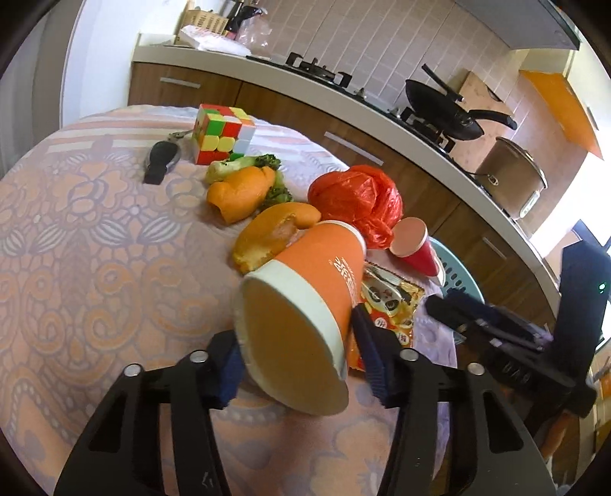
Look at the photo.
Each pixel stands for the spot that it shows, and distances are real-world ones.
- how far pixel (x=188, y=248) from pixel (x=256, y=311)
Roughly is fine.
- approx 95 millimeters
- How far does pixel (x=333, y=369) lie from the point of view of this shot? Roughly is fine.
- Somewhere near 86 millimeters.
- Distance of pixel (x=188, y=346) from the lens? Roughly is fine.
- It's 113 millimeters away.
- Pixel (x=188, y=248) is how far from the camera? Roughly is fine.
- Roughly 154 millimeters.
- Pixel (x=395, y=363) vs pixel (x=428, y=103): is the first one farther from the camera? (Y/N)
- N.
